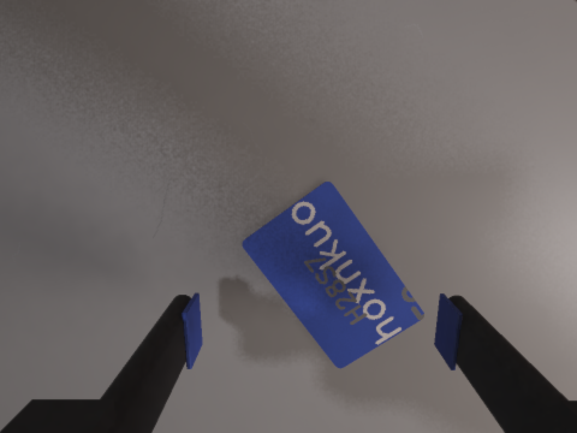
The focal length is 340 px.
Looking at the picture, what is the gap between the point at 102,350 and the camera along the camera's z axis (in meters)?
0.19

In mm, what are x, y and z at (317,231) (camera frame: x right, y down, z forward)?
(15, 7, 166)

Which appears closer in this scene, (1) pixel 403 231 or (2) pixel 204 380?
(1) pixel 403 231

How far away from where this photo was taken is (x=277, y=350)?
0.593 feet

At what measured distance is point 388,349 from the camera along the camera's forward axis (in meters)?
0.18

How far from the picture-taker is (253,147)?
0.16m

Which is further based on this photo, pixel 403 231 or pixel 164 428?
pixel 164 428

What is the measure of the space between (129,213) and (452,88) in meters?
0.16

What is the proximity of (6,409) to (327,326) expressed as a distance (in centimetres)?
18.9

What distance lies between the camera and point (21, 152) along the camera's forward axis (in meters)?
0.17

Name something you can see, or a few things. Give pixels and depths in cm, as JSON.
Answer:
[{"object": "card", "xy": [333, 276], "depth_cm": 17.0}]

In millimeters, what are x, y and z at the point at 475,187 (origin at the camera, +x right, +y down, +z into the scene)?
(88, -14, 158)

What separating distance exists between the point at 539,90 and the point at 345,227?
0.10m

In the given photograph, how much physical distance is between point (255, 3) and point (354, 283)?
0.446ft

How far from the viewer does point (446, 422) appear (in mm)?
184

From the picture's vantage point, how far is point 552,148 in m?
0.15

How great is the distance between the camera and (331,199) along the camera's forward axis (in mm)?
162
